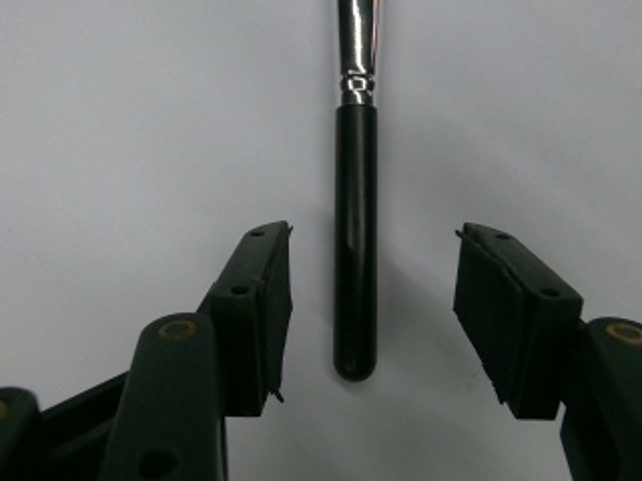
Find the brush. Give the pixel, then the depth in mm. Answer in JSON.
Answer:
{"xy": [356, 231], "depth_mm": 117}

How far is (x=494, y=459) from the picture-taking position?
0.398 feet

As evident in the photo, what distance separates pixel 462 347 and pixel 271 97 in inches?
3.64

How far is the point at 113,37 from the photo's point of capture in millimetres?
134

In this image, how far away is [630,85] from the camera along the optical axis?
0.127 m

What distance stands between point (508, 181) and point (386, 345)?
60mm

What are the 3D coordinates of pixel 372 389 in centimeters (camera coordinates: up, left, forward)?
(-4.3, -1.5, 12.4)

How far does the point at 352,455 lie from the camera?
0.403ft

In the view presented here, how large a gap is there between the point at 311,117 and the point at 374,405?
3.39 inches

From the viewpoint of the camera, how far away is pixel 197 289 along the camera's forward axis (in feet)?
0.418

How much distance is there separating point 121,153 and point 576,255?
13.8cm

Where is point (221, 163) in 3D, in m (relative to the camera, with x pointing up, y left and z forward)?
(0.023, 0.029, 0.130)

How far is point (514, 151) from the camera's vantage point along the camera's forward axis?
12.7cm

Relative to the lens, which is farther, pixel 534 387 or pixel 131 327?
pixel 131 327

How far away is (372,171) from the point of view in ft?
0.387

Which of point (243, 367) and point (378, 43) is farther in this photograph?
point (378, 43)

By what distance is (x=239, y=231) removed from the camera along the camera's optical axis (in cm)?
12.8
